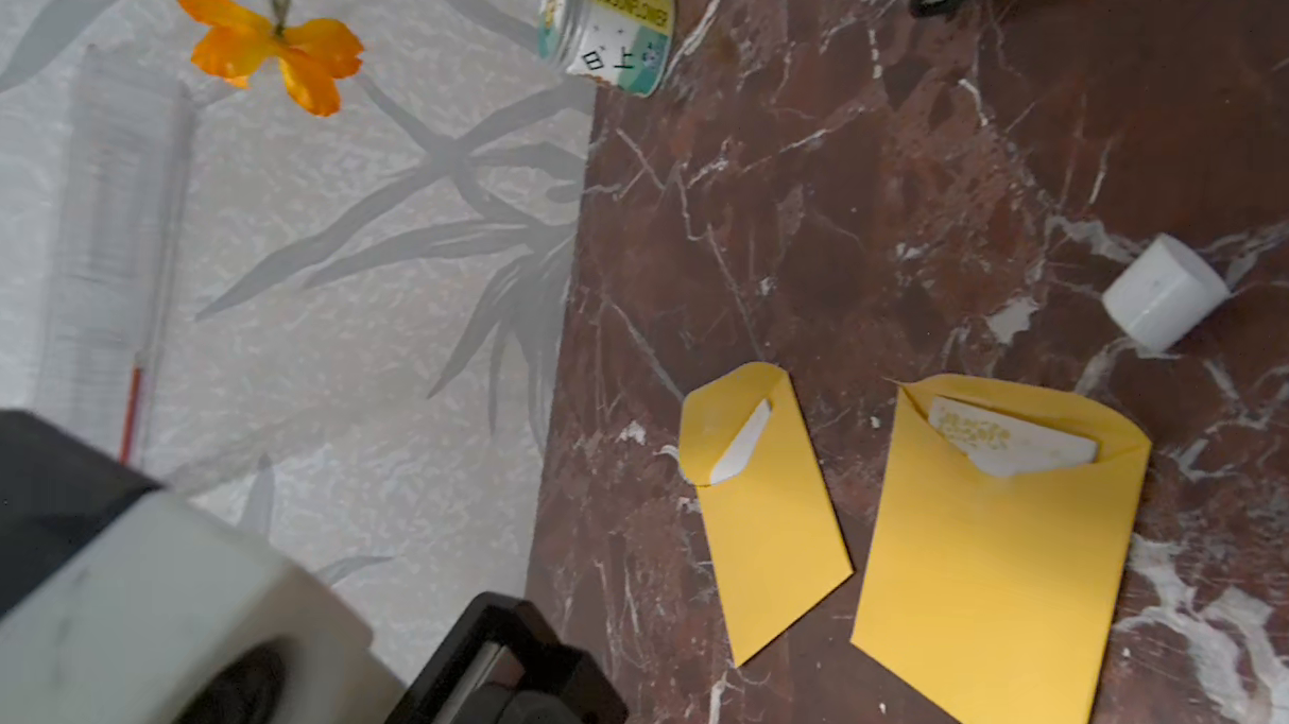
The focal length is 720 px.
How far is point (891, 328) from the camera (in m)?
0.323
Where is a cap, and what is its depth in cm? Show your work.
Position in the image: (1165, 304)
Edge pixels: (1133, 262), (1192, 328)
Apparent span = sqrt((1192 - 1133)^2 + (328 - 262)^2) = 89 px
Real span ≈ 2.4 cm
Distance = focal length * real span / apparent span = 720 * 2.4 / 89 = 19.4 cm
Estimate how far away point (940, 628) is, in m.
0.280
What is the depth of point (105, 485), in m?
0.079
